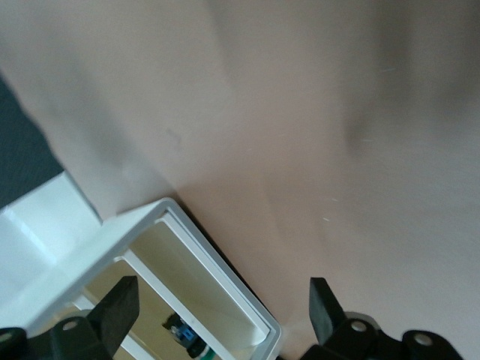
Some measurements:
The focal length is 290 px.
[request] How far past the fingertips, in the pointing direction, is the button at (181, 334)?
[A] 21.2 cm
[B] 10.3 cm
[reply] A
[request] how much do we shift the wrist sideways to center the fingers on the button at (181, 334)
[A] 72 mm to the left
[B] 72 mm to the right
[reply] A
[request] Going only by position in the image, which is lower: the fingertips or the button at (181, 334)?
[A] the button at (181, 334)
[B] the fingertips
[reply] A
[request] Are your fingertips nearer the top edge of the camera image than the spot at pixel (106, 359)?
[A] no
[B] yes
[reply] B
